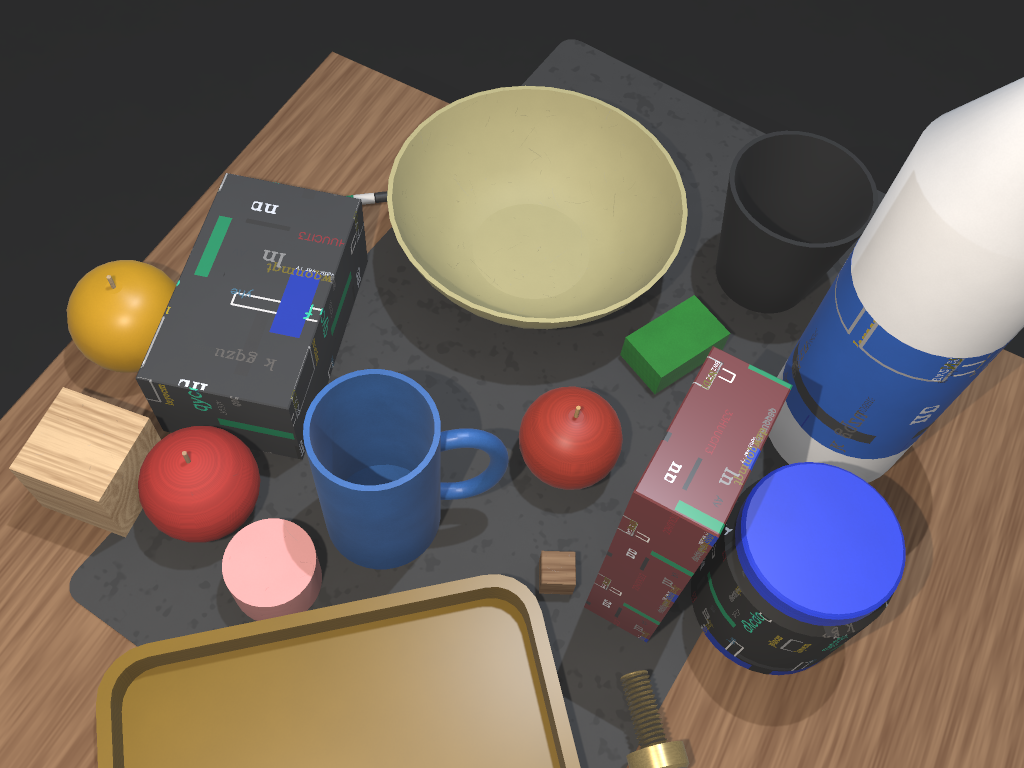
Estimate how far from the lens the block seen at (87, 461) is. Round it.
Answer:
Estimated at 54 cm.
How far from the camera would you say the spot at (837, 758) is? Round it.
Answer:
It's 54 cm away.
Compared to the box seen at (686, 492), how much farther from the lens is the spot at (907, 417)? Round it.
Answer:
Looks like 11 cm.
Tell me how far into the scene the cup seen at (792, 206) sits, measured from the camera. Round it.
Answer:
68 cm, roughly.
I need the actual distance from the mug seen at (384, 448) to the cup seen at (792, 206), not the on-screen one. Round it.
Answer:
Straight line: 32 cm.
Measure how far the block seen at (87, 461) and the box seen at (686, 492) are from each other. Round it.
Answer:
Roughly 32 cm in a straight line.
